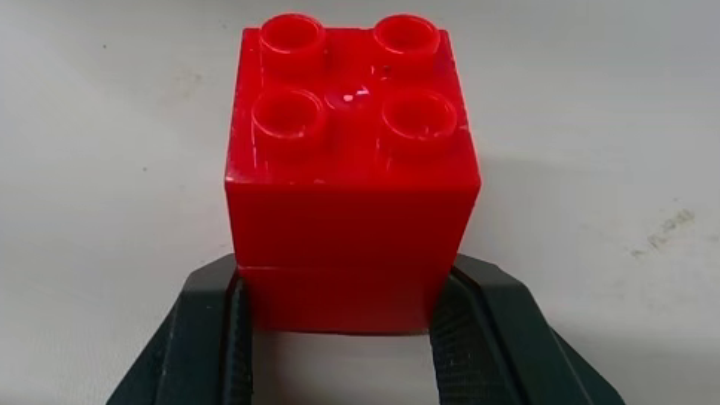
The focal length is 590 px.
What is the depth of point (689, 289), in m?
0.104
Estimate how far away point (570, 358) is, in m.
0.067
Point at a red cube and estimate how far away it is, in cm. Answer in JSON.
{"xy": [351, 179], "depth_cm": 7.1}
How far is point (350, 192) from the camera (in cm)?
7.1
